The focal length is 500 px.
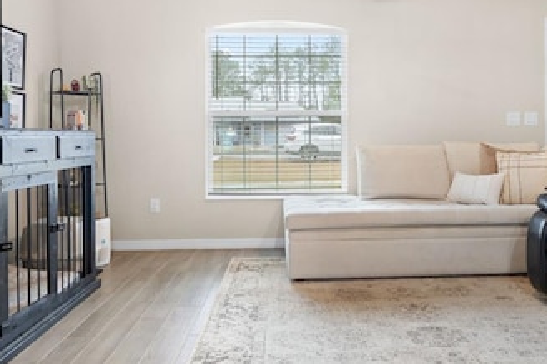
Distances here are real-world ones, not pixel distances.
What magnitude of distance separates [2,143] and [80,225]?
4.40 ft

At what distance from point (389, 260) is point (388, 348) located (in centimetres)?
121

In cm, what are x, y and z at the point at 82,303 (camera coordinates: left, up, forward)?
(117, -75, 330)

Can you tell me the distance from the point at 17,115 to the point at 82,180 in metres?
0.81

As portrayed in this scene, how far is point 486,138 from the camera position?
15.1 ft

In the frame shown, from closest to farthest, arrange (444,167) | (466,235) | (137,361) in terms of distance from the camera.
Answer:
(137,361) → (466,235) → (444,167)

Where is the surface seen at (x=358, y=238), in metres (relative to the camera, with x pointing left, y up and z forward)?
(-0.61, -0.40, 3.53)

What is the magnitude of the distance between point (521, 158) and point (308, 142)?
74.6 inches

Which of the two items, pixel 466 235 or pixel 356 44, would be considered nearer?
pixel 466 235

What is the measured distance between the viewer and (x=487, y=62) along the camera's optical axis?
14.9 feet

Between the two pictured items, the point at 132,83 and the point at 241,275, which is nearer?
the point at 241,275

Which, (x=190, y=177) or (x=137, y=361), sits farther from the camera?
(x=190, y=177)

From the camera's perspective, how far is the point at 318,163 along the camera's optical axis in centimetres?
475

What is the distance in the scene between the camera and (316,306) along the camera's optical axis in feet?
9.97

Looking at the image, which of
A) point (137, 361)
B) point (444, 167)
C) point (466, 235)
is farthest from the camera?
point (444, 167)

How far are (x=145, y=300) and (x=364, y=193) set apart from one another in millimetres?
1936

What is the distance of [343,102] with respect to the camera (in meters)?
4.67

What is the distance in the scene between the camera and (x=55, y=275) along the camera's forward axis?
3.03 metres

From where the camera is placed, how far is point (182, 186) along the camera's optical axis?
4718 millimetres

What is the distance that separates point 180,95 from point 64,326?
238 centimetres

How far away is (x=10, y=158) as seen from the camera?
258 cm

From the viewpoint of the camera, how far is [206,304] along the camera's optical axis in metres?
3.16

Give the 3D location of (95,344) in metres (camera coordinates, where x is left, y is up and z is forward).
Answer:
(0.86, -0.80, 2.63)
